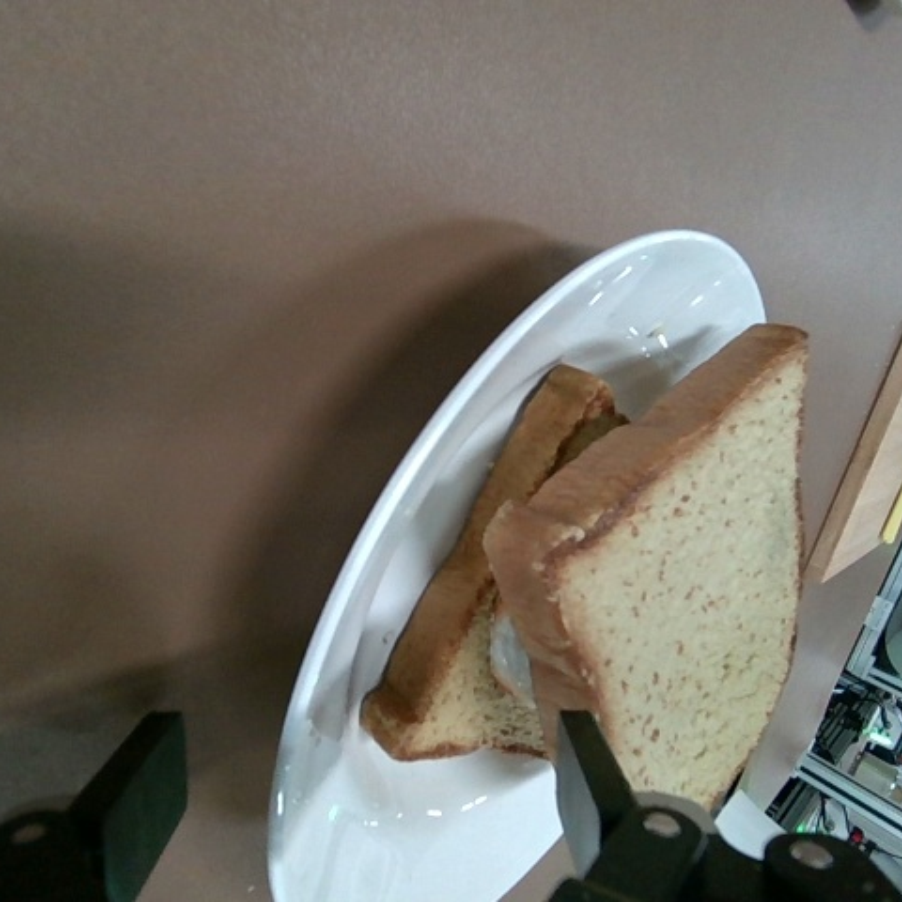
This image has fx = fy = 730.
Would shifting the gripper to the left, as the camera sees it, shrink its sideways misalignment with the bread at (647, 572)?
no
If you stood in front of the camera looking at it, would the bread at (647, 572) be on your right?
no
